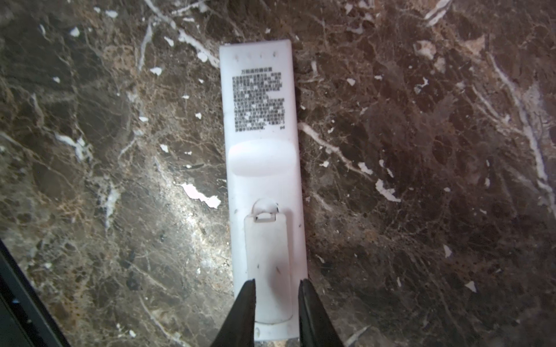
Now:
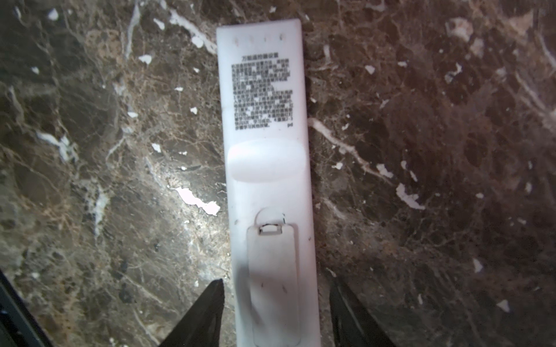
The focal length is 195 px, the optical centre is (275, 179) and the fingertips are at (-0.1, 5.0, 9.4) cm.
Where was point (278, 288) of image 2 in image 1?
[272, 269]
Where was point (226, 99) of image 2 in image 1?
[227, 106]
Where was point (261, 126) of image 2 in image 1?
[257, 128]
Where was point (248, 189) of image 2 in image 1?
[246, 182]
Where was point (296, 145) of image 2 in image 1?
[288, 144]
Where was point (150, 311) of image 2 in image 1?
[154, 298]
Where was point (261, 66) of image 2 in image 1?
[257, 78]
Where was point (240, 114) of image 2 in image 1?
[239, 119]
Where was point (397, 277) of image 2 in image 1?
[378, 262]
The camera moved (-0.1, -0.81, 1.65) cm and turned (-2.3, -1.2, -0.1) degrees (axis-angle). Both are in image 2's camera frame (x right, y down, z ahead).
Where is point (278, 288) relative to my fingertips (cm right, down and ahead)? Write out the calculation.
Same point in image 1: (272, 269)
Lens distortion: small
Without the rotation = (272, 269) rotated by (2.3, 1.2, 0.1) degrees = (276, 260)
Disparity in y = 260 - 288 = -28 px
Pixels from centre = 260 - 179 = 81 px
Depth = (focal length · move down - pixels from centre · move ahead) / disparity = (195 · (-0.81) - 81 · 1.65) / (-28) = (-157.95 - 133.65) / (-28) = -291.6 / (-28) = 10.4 cm
Right of the camera ≈ 0.1 cm
Down from the camera ≈ 5.4 cm
Offset = (right, down, depth) - fingertips = (0.1, 5.4, 10.4) - (-0.1, 5.0, 9.4) = (0.2, 0.4, 1.0) cm
Between the fingers? maybe
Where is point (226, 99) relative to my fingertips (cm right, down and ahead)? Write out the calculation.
Same point in image 1: (227, 106)
Lens distortion: small
Without the rotation = (227, 106) rotated by (2.3, 1.2, 0.1) degrees = (231, 97)
Disparity in x = 231 - 226 = 5 px, too small to triangulate
Depth by eye ≈ 10.8 cm
Right of the camera ≈ -2.8 cm
Down from the camera ≈ -4.2 cm
Offset = (right, down, depth) - fingertips = (-2.8, -4.2, 10.8) - (-0.1, 5.0, 9.4) = (-2.7, -9.2, 1.4) cm
Between the fingers? no
